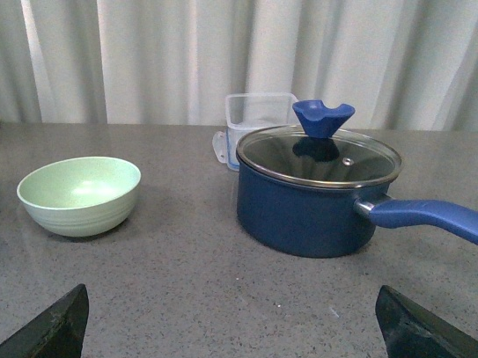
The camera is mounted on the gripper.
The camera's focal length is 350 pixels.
Q1. After a quarter turn to the left, which edge would the green bowl at (76,197) be closer to, the top or bottom?
A1. bottom

Q2. If you had to point to where the long handle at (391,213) isn't, would you point right or left of centre?
A2. left

Q3. After a vertical flip of this frame, where would the long handle appear: right or left?
A3. right

